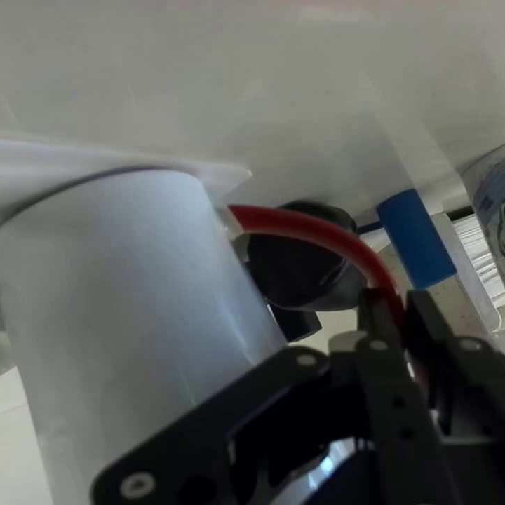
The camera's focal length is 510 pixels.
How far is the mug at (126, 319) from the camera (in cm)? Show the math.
Actual size ≈ 7.1 cm
Edges: (20, 376), (238, 260)
Size in the image = sqrt((238 - 20)^2 + (376 - 260)^2) = 247 px
Distance from the camera = focal length * actual size / size in the image = 510 * 7.1 / 247 = 14.7 cm
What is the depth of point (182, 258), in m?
0.152
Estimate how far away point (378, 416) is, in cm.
9.3
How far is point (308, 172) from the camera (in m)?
0.227
